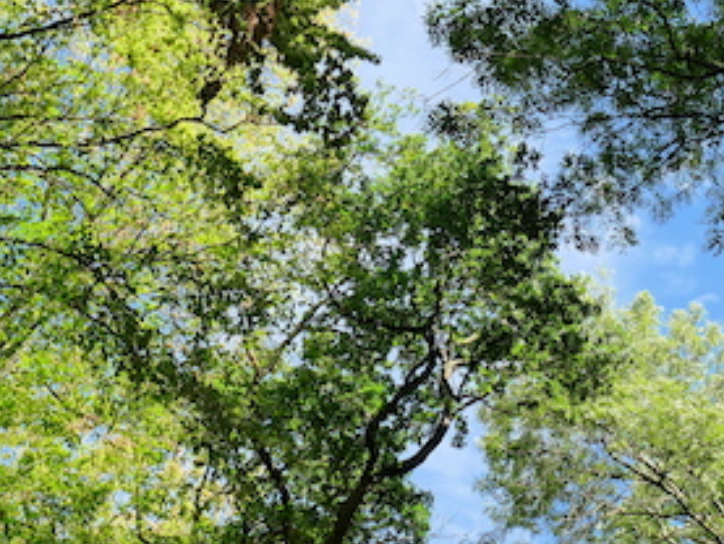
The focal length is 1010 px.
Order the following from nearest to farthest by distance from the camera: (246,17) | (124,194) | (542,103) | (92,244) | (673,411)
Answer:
(246,17)
(542,103)
(92,244)
(124,194)
(673,411)

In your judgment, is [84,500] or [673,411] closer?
[84,500]

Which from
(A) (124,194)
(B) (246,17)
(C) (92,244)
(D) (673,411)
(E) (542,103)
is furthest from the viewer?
(D) (673,411)

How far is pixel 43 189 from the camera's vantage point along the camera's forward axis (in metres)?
11.4

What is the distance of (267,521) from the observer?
10.7 m

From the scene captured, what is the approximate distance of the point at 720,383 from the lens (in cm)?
1911

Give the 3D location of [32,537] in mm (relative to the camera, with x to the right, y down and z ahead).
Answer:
(-2658, 2171, 8709)

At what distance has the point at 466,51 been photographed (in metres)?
7.46

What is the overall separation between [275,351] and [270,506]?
2.04 metres

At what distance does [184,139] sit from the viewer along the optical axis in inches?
358

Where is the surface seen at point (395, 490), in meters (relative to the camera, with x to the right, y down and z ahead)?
(0.43, 2.52, 11.72)

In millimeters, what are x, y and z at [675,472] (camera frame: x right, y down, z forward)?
(4994, 3175, 15549)

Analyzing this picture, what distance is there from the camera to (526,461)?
16381 millimetres

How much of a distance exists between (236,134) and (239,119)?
1.20ft

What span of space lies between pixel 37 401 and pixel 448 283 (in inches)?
199

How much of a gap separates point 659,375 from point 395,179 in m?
8.97

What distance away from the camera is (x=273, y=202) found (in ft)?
40.5

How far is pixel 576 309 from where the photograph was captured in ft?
40.6

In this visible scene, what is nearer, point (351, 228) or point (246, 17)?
point (246, 17)

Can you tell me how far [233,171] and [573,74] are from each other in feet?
8.71

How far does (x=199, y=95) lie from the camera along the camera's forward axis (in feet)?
34.3

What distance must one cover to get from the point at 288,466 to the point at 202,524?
46.4 inches

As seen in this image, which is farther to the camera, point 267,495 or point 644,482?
point 644,482
